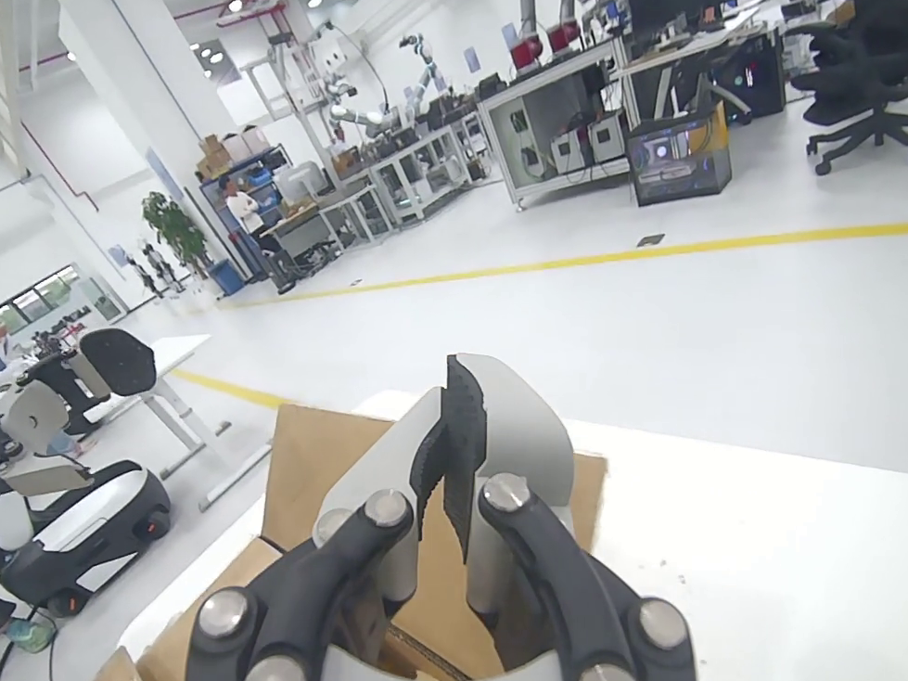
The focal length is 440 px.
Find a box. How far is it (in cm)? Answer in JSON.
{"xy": [677, 157], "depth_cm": 208.8}
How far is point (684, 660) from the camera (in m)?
0.062
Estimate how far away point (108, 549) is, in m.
1.787
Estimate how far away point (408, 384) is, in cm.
202.3
